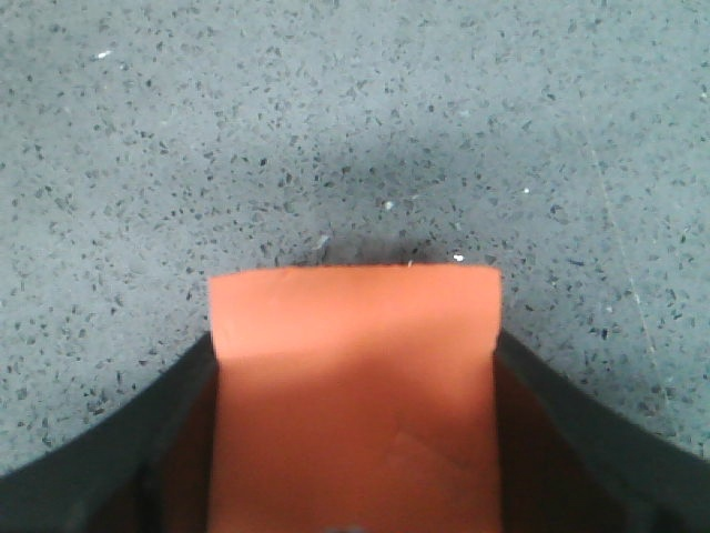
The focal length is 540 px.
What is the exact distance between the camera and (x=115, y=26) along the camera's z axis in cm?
18.3

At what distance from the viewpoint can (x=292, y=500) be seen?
0.318 feet

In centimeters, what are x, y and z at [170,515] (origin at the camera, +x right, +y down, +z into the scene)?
(-2.7, 3.9, 7.9)

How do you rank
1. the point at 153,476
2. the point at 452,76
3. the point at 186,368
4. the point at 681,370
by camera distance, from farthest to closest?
the point at 452,76 → the point at 681,370 → the point at 186,368 → the point at 153,476

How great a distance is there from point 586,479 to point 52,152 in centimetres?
17.0

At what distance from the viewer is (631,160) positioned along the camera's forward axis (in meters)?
0.182

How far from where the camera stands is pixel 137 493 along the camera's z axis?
0.069 metres

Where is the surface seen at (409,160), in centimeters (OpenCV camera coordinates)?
(1.8, -2.7, 17.8)

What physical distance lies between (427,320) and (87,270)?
11.1 cm

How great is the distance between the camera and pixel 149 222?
16.8cm

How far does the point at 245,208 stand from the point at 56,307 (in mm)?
61

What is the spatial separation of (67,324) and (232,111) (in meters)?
0.082

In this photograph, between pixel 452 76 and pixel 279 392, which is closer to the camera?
pixel 279 392

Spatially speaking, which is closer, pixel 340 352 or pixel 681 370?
pixel 340 352

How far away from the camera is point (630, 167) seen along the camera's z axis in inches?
7.15

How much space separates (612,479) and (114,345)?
13.6 centimetres

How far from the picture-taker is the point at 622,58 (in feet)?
0.629

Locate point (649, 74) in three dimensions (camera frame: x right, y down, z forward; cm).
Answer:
(10.2, -5.8, 19.1)

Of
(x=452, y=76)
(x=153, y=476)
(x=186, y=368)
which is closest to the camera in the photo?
(x=153, y=476)

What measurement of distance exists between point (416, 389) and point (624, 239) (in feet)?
0.357

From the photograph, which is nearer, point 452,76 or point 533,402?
point 533,402

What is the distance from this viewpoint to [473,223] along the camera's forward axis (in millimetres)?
174

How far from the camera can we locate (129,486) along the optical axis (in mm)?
67
